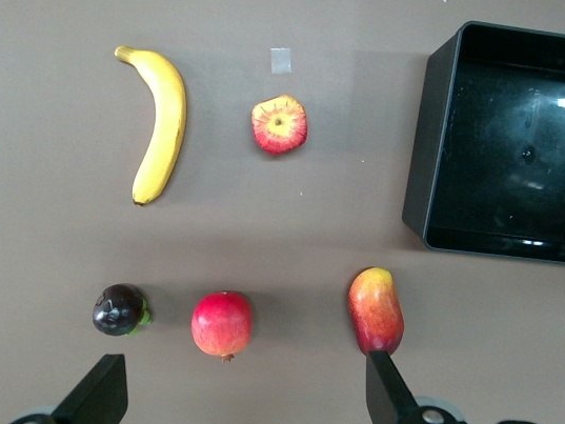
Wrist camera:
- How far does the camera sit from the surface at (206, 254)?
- Somewhere near 53.5 cm.
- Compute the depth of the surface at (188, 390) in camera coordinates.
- About 56.5 cm from the camera.
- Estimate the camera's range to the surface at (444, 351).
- I'd say 57.5 cm.
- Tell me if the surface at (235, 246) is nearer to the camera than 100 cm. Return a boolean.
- True
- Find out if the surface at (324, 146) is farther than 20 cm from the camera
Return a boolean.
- True
